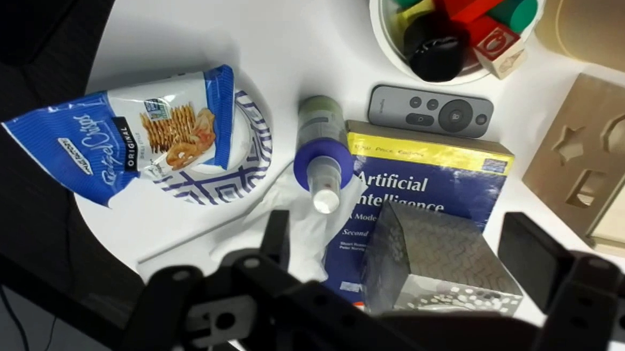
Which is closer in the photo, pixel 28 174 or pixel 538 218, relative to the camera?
pixel 538 218

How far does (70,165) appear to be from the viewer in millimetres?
385

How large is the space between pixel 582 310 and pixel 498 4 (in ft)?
1.075

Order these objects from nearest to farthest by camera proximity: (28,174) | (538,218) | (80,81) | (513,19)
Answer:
(513,19) → (538,218) → (80,81) → (28,174)

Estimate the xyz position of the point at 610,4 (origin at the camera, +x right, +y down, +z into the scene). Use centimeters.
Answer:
(22.9, -13.2, 30.0)

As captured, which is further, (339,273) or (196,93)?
(339,273)

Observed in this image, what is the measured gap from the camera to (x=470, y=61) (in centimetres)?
36.2

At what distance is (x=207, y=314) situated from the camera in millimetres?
110

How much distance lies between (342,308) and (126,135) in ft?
1.178

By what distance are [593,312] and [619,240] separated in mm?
365

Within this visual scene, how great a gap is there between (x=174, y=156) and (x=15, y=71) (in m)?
1.173

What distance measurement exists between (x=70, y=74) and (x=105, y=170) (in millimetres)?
1034

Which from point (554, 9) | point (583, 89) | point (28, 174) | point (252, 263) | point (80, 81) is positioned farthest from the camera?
point (28, 174)

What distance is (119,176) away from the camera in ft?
1.370

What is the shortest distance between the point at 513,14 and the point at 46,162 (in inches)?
16.88

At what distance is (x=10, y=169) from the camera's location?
1.386m

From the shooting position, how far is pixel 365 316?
0.282 feet

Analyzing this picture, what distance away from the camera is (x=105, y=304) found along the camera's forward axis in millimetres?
1674

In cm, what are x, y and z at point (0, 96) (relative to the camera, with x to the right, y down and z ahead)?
(-98.7, -25.1, 127.2)

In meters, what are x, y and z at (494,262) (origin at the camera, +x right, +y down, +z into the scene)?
(0.177, 0.085, 0.378)

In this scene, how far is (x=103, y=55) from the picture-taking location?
1.391 feet

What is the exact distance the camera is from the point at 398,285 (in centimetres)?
35.0

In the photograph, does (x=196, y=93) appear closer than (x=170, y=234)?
Yes
